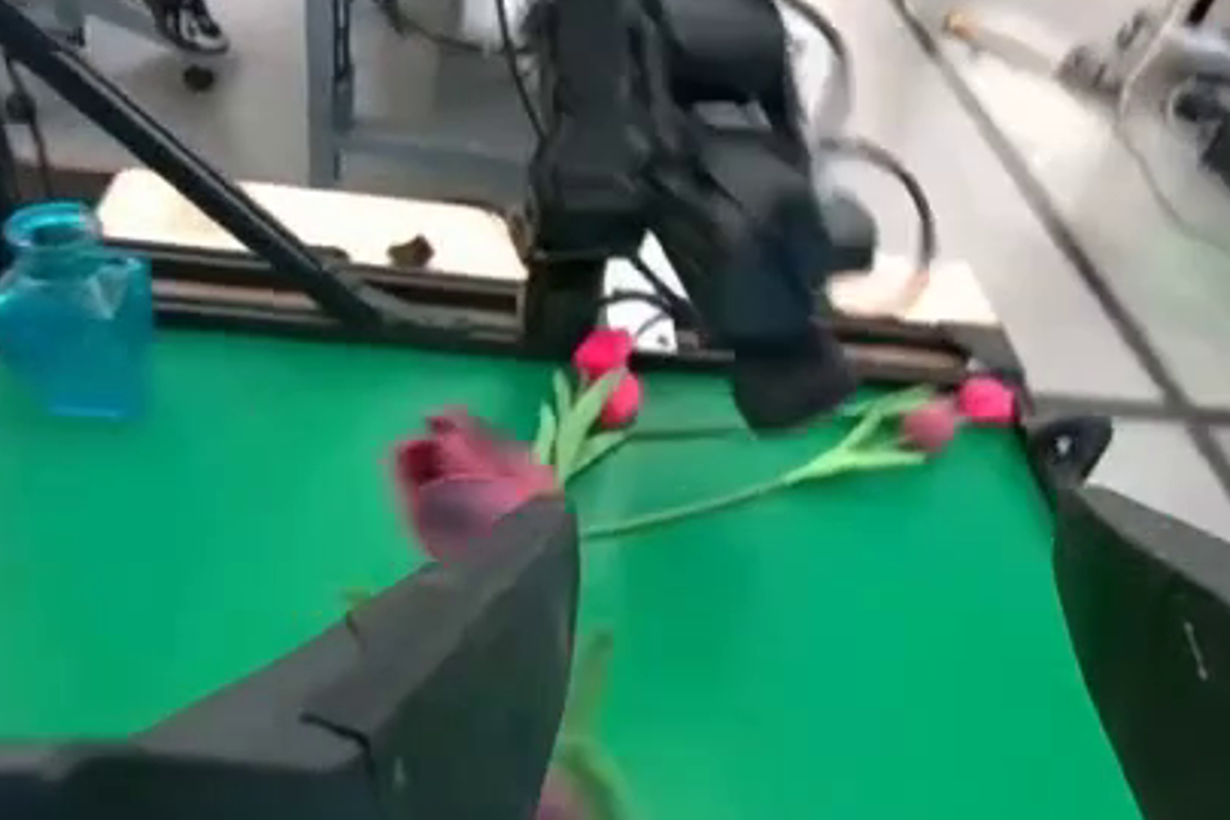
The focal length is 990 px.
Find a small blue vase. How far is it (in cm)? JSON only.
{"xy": [65, 314], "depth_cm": 55.0}
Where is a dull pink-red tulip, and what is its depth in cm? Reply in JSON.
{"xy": [985, 396], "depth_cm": 77.4}
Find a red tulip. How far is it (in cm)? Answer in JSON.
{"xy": [472, 475], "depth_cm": 22.4}
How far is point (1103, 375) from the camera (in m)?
2.413
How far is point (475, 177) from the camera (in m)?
2.192
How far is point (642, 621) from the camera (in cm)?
58.1
